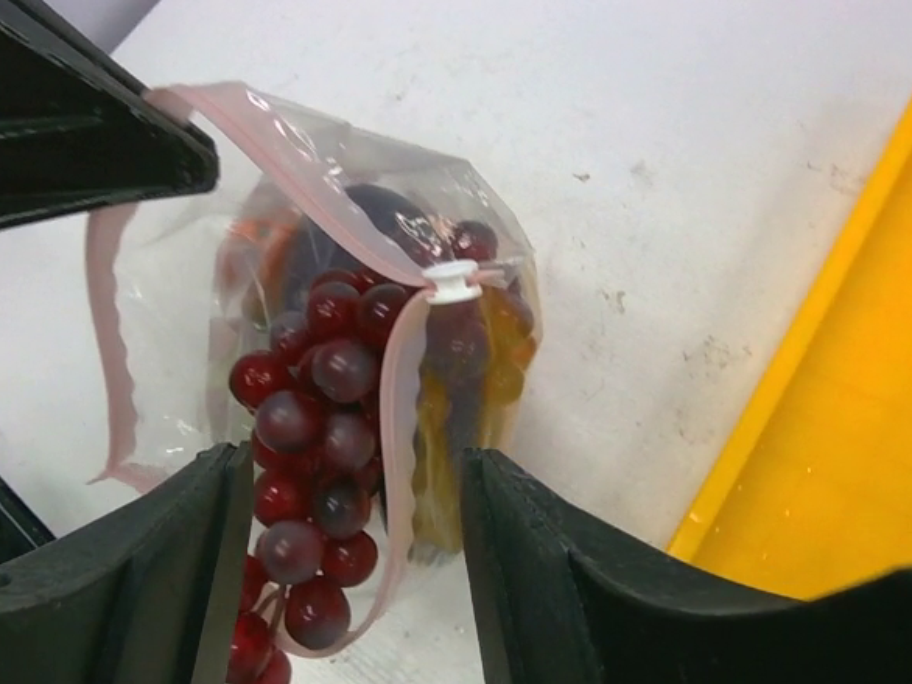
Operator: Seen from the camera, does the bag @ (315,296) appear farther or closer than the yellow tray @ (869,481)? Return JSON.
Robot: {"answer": "closer"}
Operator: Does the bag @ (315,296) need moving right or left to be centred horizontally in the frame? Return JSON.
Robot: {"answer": "right"}
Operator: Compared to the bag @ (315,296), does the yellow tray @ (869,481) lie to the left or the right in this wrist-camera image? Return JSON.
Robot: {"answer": "right"}
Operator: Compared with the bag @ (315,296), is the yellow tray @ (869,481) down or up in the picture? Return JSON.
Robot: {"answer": "down"}
